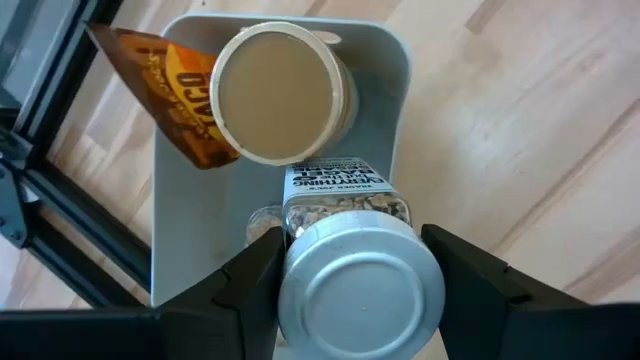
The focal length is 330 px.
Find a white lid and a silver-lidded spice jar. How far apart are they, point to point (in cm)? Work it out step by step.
White lid: at (276, 26), depth ≈ 12.7 cm
Silver-lidded spice jar: at (334, 185), depth ≈ 11.6 cm
Gap across the image ≈ 6.7 cm
Depth gap = 12.7 - 11.6 = 1.1 cm
Straight-line distance = sqrt(gap across the image^2 + depth gap^2) = sqrt(6.7^2 + 1.1^2) = 6.8 cm
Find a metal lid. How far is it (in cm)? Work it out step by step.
Pixel: (361, 301)
Edges: (282, 285), (443, 285)
Apparent size = 443 - 282 = 161 px
Actual size ≈ 4.1 cm
Distance = focal length * actual size / apparent size = 330 * 4.1 / 161 = 8.4 cm
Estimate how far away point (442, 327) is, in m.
0.088
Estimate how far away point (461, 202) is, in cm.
23.5
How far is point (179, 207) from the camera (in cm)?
22.3
